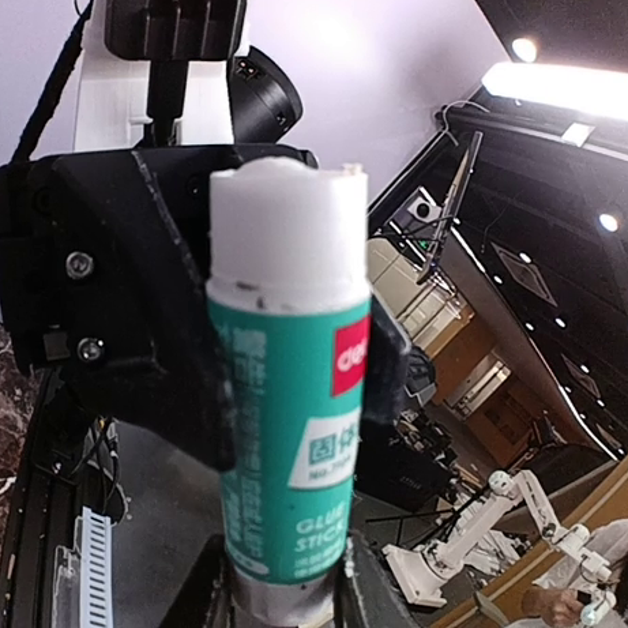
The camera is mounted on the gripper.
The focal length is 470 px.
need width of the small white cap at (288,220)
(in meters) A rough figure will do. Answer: 0.02
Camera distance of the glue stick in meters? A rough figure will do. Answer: 0.06
